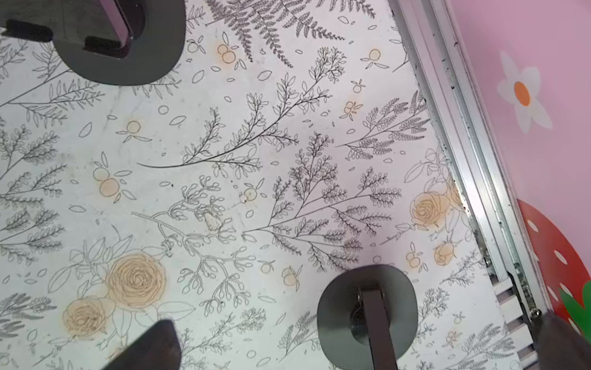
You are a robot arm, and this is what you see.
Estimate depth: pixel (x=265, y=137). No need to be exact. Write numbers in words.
Twenty-eight centimetres

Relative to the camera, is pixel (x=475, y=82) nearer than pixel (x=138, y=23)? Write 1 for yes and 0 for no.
0

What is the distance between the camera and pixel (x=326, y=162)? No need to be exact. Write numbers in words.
Twenty-eight centimetres

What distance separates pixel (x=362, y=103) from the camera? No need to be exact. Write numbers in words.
Twenty-seven centimetres

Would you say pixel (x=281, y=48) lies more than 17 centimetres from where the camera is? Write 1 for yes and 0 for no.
1

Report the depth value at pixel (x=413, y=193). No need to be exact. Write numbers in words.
Twenty-nine centimetres

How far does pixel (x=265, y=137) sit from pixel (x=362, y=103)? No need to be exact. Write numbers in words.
Eight centimetres

